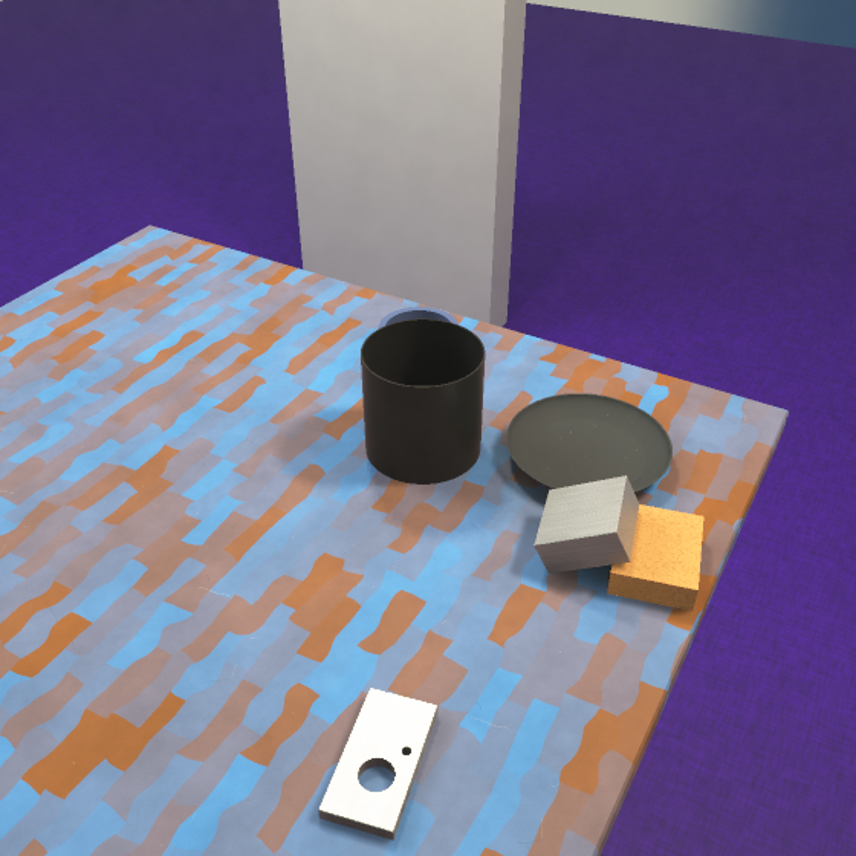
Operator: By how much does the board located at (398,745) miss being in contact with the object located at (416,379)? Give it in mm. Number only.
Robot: 237
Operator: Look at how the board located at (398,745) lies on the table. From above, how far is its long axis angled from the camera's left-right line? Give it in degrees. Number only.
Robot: 73
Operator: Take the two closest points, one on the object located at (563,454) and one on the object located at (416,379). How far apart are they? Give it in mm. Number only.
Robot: 24
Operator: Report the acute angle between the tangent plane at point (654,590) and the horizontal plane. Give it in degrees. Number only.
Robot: 89
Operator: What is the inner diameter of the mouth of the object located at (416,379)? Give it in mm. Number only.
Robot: 110
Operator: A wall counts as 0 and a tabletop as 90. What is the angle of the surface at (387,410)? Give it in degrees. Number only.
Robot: 0
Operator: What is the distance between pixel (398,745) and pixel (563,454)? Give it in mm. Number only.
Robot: 354
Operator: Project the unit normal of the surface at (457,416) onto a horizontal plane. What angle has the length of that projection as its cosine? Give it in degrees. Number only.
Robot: 0
